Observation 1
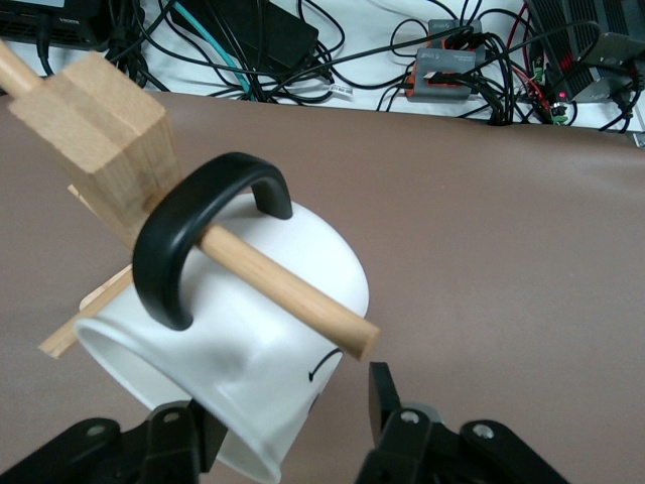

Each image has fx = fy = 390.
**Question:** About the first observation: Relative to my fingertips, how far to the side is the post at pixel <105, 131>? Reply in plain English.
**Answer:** Best guess: 4.3 centimeters left.

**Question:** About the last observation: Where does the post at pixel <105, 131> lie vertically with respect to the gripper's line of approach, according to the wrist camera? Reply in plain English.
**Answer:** Should be 9.6 centimeters up.

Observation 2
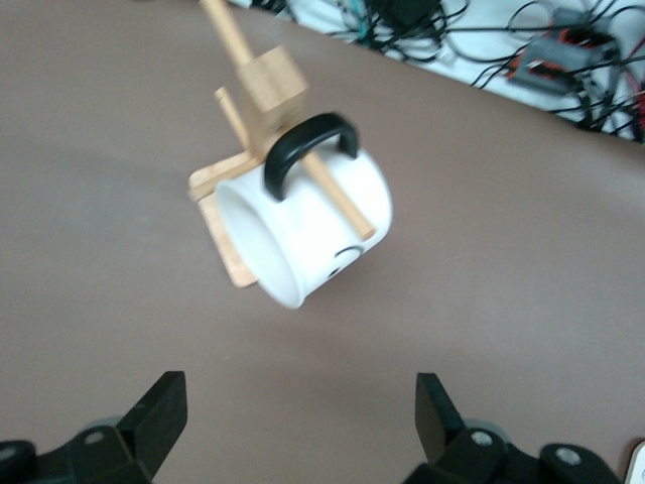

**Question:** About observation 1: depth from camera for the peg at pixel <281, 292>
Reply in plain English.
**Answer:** 10.6 centimeters.

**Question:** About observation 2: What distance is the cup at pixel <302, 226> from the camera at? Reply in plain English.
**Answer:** Its depth is about 22.5 centimeters.

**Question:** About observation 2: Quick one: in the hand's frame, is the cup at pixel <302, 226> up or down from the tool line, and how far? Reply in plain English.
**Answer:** Offset is 6.8 centimeters up.

